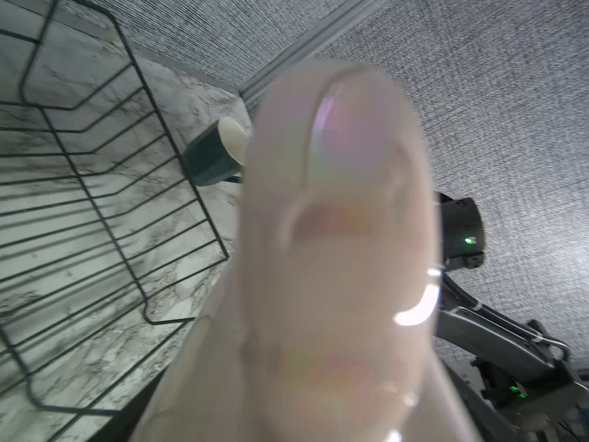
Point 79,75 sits 32.8 cm from the camera.
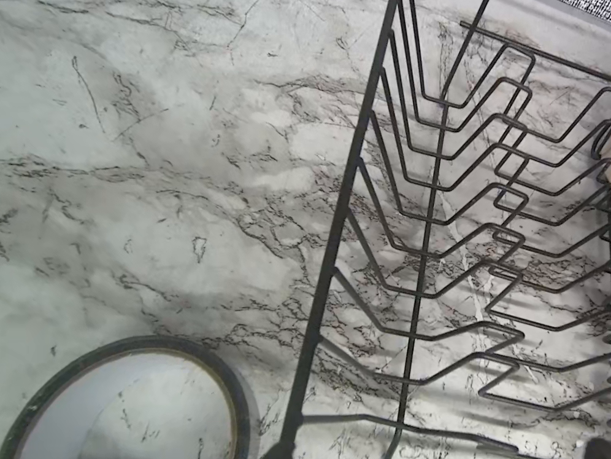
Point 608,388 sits 24.5 cm from the camera.
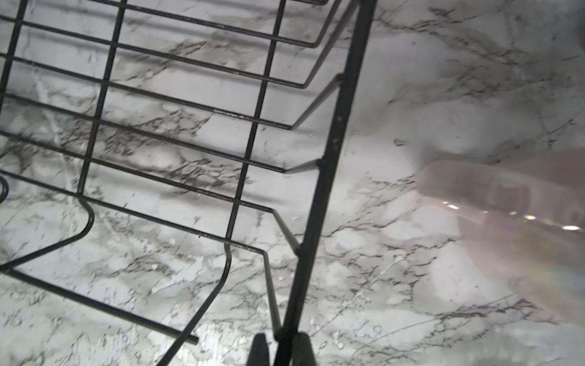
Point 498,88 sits 22.0 cm from the camera.
